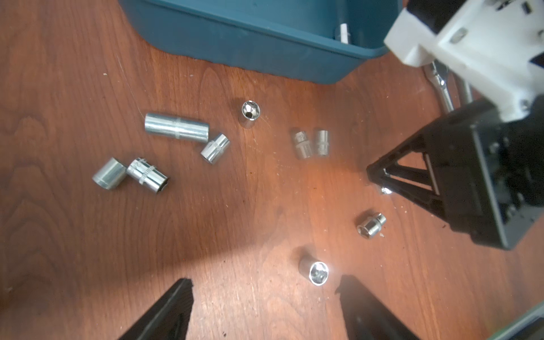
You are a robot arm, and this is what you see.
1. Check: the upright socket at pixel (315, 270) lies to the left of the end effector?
No
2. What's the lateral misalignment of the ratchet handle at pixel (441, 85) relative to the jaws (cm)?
right 24.1
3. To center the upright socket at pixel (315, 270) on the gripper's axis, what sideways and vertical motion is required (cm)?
right 4.2, then down 6.5
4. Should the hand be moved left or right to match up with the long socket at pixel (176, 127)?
left
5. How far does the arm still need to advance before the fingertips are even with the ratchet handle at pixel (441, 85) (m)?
0.225
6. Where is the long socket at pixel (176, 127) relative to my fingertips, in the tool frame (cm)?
left 7.5, then up 4.9, then forward 9.0
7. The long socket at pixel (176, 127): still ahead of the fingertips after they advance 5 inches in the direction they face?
No
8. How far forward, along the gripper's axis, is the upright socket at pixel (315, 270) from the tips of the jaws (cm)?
5.5
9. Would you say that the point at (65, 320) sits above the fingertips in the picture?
No
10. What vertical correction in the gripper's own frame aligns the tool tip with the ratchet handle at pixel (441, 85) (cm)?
up 7.0
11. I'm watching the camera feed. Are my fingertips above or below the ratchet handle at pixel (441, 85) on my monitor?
Below
